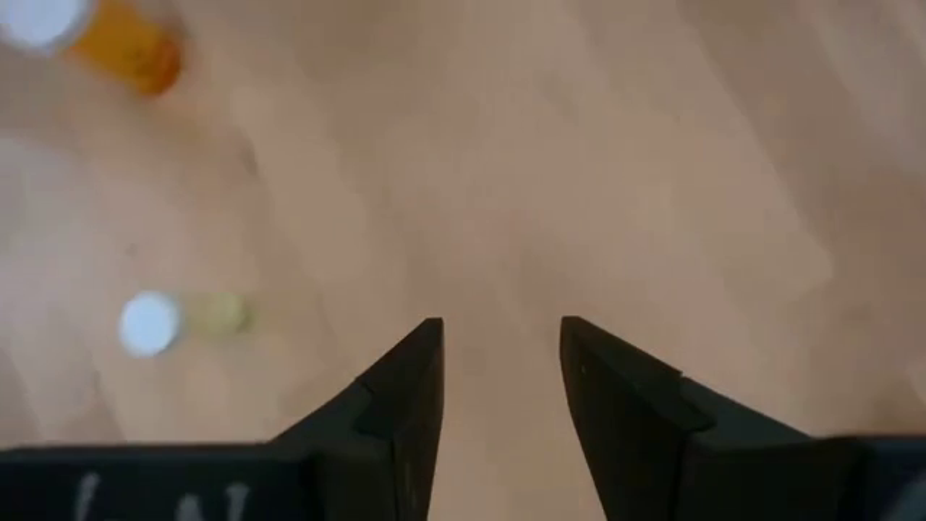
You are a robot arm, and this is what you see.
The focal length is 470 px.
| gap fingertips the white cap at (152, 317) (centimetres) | 16.2 |
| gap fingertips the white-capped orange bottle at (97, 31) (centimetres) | 24.5 |
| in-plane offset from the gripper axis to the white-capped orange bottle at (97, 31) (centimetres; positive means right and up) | [-18.2, 8.1] |
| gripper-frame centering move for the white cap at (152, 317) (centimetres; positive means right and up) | [-14.0, -3.3] |
